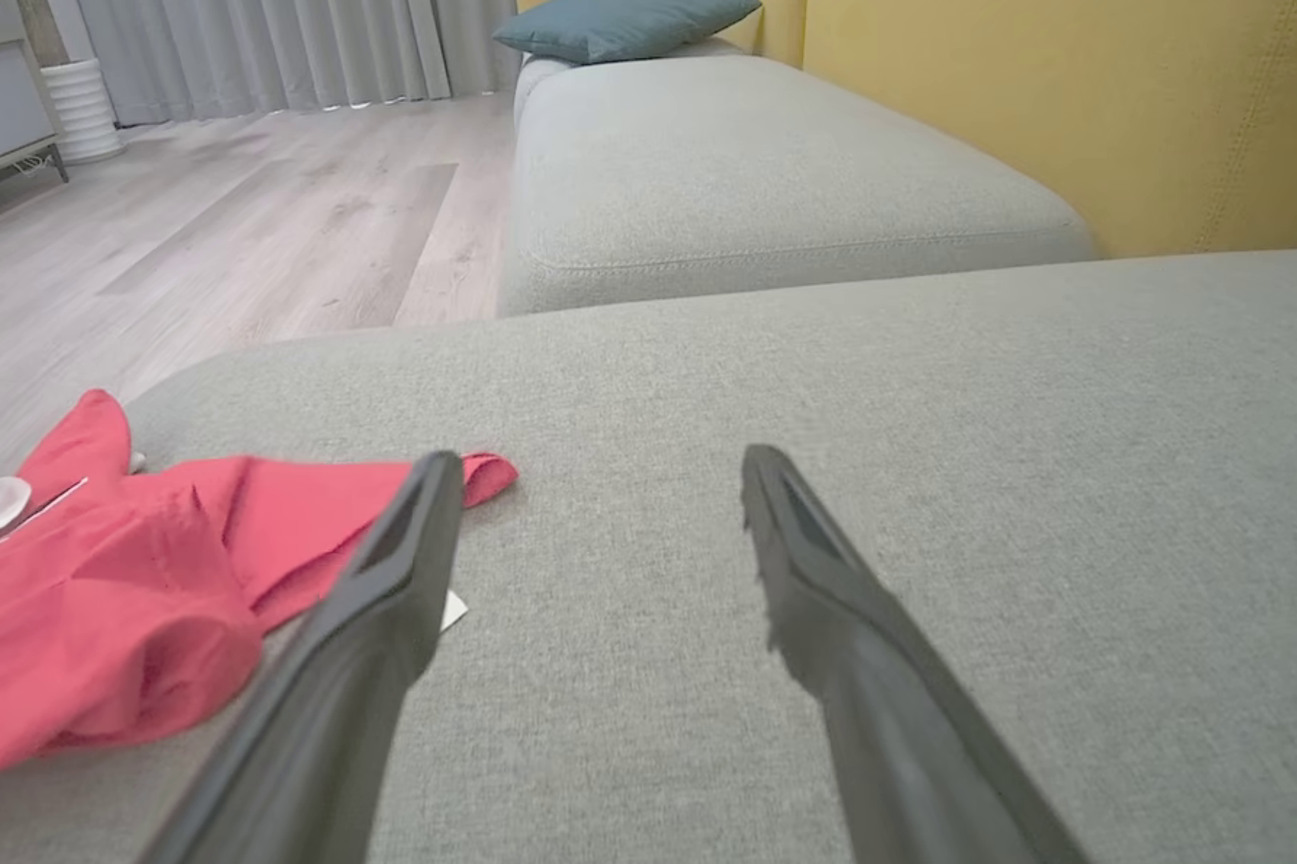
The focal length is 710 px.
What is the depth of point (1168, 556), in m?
0.235
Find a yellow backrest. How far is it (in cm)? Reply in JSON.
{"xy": [1214, 34], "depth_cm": 55.0}
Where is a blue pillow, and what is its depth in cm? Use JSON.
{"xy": [633, 19], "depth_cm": 156.4}
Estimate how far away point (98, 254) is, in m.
1.804
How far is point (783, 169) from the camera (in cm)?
71.0
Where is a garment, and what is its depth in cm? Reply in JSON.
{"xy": [58, 636], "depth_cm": 21.1}
